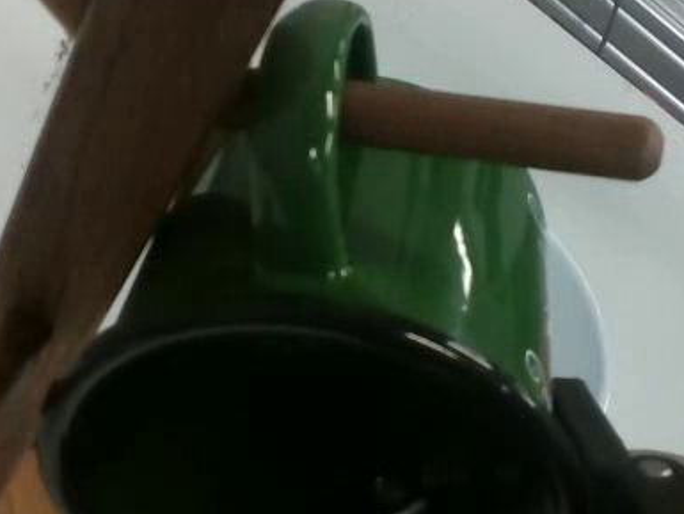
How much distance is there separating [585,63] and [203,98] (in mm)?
552

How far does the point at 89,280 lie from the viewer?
19.1 centimetres

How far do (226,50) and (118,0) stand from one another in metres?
0.01

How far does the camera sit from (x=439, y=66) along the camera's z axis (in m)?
0.61

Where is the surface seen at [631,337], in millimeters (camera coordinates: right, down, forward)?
(152, 42, 564)

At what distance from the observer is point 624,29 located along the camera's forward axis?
0.83 m

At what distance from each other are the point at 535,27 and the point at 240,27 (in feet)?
1.80

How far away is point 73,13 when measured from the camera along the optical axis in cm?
15.2

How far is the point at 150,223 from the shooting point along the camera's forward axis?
0.18m

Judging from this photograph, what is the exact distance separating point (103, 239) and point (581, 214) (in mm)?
449

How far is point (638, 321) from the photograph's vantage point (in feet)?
1.87

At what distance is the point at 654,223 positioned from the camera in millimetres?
618

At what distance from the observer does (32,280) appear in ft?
0.64

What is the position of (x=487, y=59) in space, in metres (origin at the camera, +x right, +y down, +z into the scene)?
(0.086, -0.116, 0.628)

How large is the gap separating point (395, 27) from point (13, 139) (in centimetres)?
23.7

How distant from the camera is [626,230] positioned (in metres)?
0.60

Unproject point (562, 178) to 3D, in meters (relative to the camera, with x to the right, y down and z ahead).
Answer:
(0.124, -0.044, 0.603)
